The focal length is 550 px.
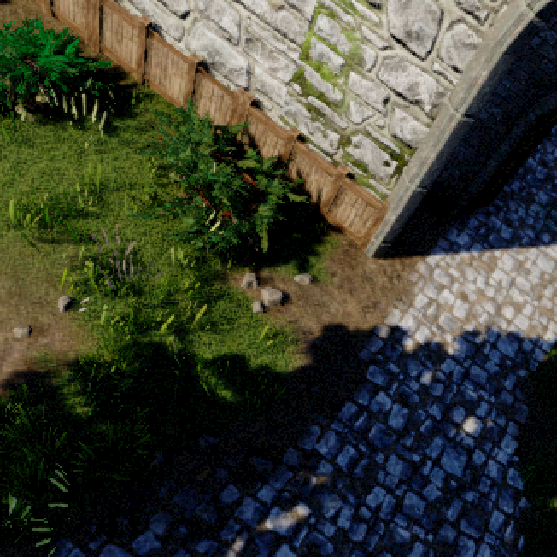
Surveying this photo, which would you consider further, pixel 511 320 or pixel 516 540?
pixel 511 320

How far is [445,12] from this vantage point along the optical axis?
714 cm

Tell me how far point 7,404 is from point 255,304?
3467 mm

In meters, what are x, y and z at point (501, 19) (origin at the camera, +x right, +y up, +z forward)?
(2.71, 3.05, 6.67)

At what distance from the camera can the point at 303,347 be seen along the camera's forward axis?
834cm

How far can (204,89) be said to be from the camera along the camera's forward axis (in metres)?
10.1

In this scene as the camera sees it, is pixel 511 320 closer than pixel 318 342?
No

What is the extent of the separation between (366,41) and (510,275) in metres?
5.39

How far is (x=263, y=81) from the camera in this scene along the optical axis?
31.0 ft

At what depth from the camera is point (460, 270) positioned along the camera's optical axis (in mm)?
10318

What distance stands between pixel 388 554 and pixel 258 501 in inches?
74.1

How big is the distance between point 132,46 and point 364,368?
6816mm

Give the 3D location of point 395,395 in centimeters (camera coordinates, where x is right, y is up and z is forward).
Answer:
(187, -186, 824)

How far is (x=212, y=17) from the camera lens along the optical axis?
30.7 ft

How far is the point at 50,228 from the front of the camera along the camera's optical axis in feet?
27.8

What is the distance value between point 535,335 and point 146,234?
23.5ft

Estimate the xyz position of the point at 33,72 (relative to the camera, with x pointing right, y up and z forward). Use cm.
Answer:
(-358, 300, 944)

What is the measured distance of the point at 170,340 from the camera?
25.8 ft

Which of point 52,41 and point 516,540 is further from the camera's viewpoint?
point 52,41

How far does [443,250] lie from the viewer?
10.5 m

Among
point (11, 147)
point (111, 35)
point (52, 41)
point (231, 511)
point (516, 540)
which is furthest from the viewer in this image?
point (111, 35)

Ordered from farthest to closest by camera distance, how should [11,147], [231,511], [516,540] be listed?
[11,147]
[516,540]
[231,511]

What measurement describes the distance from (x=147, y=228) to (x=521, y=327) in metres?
6.87
